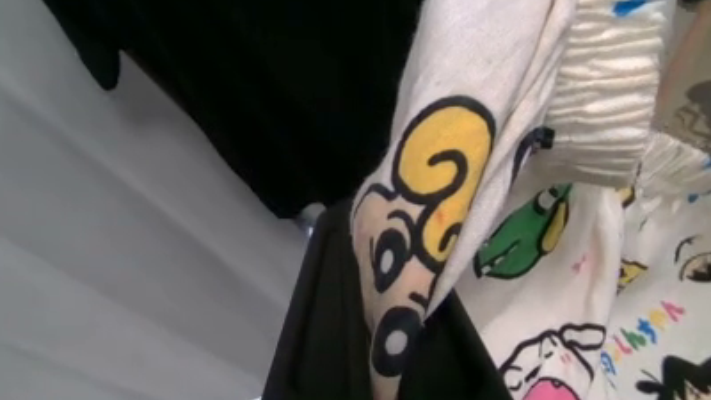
Query: Let me know whether the spot at (111, 397) is farther from the camera than 70 inches. Reply YES or NO.
Result: NO
Query: Say how far the spot at (111, 397) is from the spot at (143, 381). Use inches. Number only.
Result: 2.4
Query: Which is at a greater distance from the camera, the spot at (57, 160) or the spot at (178, 372)?
Result: spot at (178, 372)
Query: How far is the spot at (61, 269) from where the picture was taken (inches)? Number only.
Result: 32.4
Query: Given the spot at (52, 205) and the spot at (231, 285), return the one closer to the camera.
Result: spot at (52, 205)
Query: How far from the camera would you say the spot at (143, 381) is (inches)? Number only.
Result: 39.3
